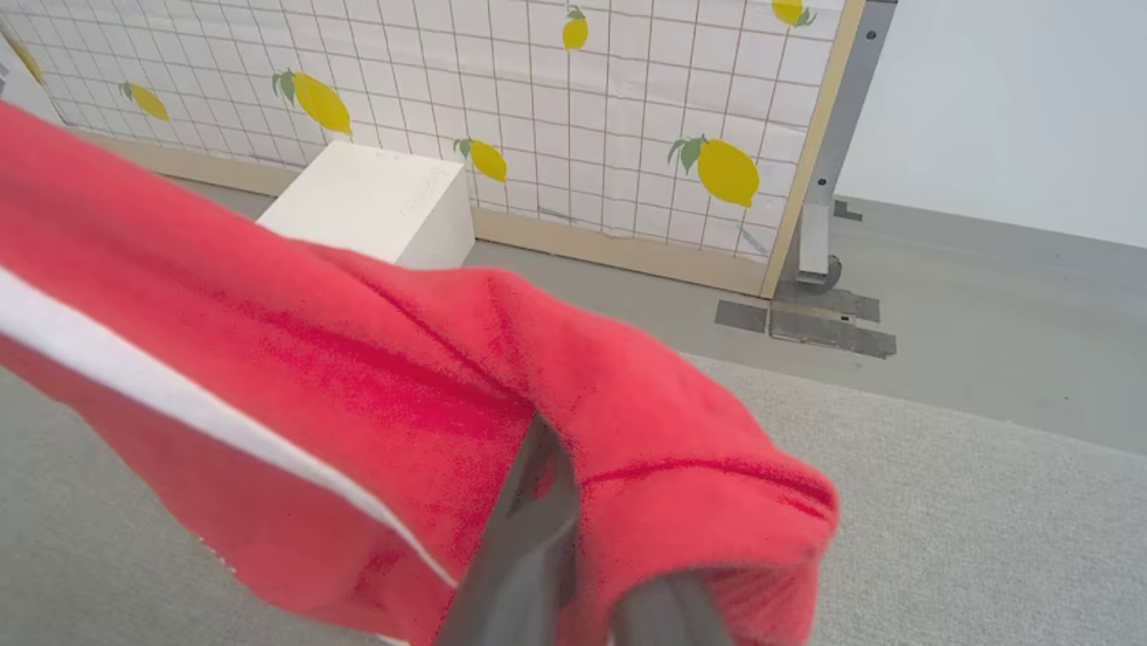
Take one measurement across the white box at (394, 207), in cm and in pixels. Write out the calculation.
Physical size ≈ 26.2 cm
Edge pixels: (286, 189), (471, 221)
Size in pixels = sqrt((471 - 286)^2 + (221 - 189)^2) = 188 px
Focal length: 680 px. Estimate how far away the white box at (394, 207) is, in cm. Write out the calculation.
Distance = focal length * physical size / size in pixels = 680 * 26.2 / 188 = 94.8 cm
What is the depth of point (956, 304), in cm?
97.2
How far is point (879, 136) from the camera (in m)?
0.943
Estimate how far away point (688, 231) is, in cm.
94.2
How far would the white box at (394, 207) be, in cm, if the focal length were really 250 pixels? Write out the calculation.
Distance = focal length * physical size / size in pixels = 250 * 26.2 / 188 = 34.8 cm
